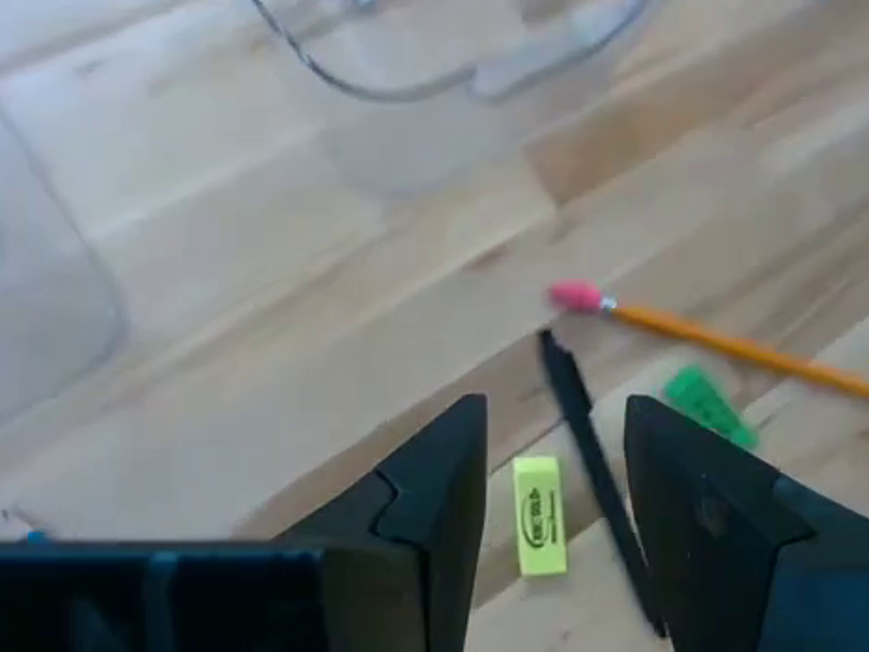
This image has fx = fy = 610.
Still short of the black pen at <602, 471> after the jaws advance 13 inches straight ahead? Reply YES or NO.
NO.

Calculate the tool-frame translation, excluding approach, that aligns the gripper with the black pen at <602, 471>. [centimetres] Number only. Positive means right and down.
(+3.1, +10.4)

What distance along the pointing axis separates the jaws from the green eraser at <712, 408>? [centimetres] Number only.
16.6

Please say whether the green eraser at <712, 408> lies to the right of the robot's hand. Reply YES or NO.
YES.

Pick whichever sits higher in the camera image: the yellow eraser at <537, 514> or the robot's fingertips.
The robot's fingertips.

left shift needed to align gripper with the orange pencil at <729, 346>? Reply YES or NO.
NO.

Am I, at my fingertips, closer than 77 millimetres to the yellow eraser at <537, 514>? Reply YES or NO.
NO.

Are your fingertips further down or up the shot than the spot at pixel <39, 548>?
Up.

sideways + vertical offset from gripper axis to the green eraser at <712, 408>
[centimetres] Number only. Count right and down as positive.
(+8.7, +8.5)

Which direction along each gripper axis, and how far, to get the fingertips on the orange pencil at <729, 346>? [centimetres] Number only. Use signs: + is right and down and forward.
(+9.9, +6.0, +18.4)

